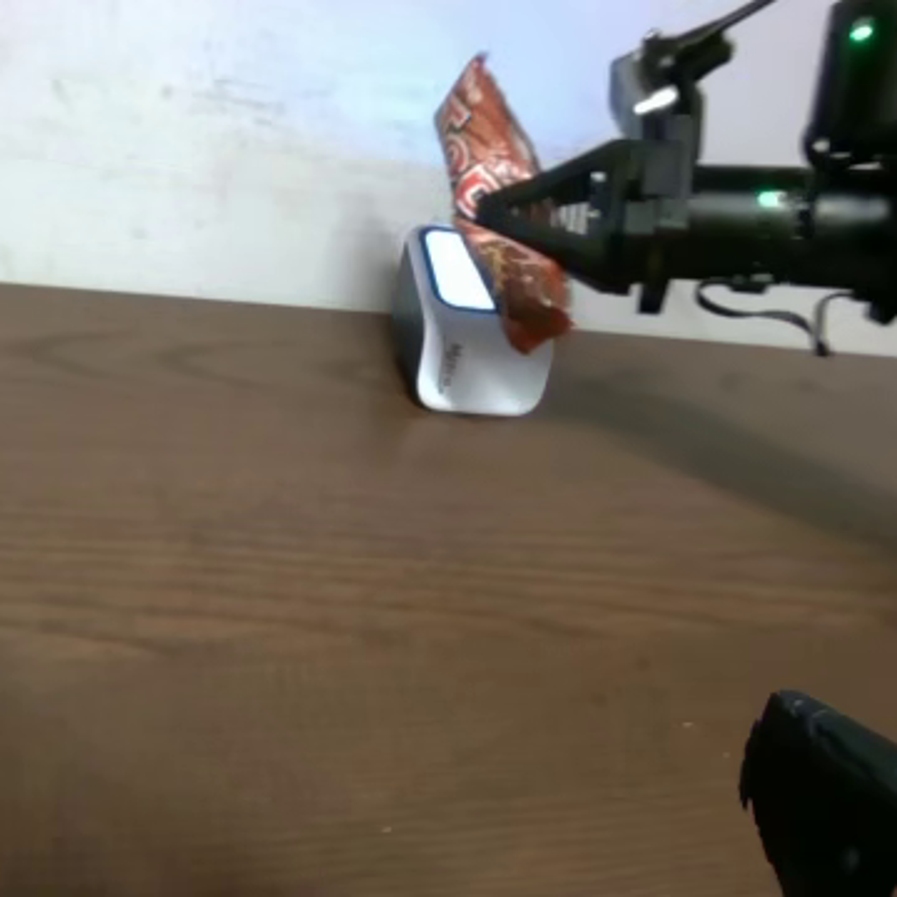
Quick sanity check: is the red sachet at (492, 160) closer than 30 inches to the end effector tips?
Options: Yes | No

Yes

